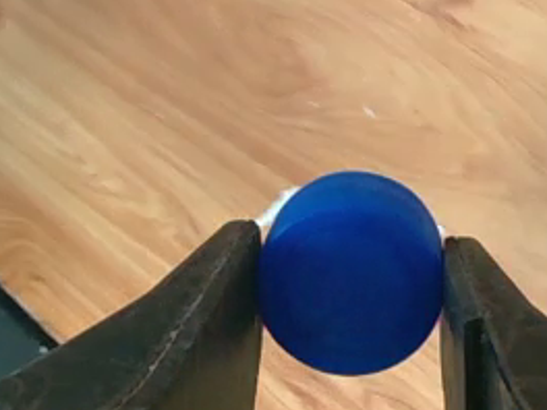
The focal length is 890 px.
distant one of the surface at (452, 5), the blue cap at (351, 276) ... The surface at (452, 5).
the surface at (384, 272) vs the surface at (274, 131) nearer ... The surface at (384, 272).
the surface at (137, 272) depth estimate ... 37.9 cm.
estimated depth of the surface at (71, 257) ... 41.0 cm.
